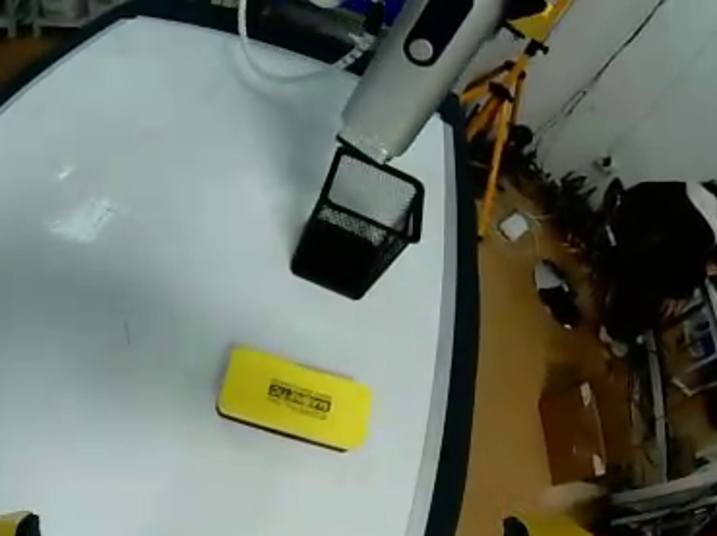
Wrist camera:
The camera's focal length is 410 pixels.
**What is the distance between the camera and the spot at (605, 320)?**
About 75.3 inches

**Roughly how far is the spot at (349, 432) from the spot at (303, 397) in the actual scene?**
About 1.7 inches

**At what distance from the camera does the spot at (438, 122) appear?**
About 25.5 inches

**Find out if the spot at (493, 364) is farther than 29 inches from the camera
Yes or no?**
Yes

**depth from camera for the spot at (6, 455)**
About 7.1 inches

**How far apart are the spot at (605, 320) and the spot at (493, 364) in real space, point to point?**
About 36.7 inches

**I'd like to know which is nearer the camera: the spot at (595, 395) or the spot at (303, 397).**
The spot at (303, 397)

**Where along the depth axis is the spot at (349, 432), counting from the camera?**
About 10.7 inches

